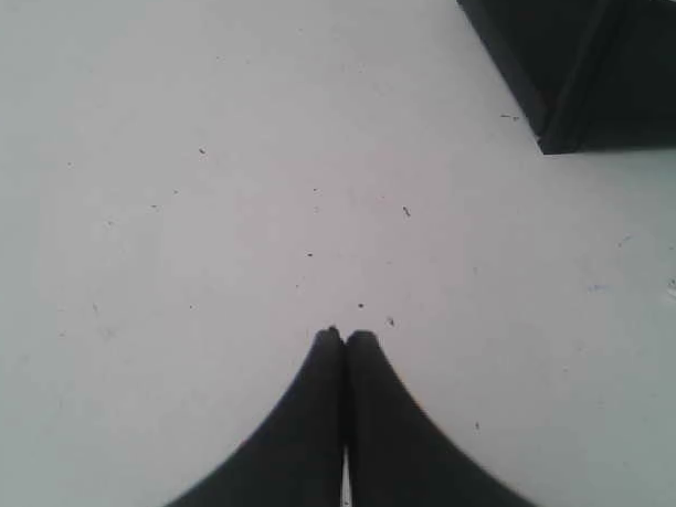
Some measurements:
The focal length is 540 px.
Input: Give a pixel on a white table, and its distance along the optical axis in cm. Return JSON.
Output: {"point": [209, 206], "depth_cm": 34.0}
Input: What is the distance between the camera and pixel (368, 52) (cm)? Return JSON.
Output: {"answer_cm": 47.4}
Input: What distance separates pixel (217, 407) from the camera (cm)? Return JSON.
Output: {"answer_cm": 24.7}
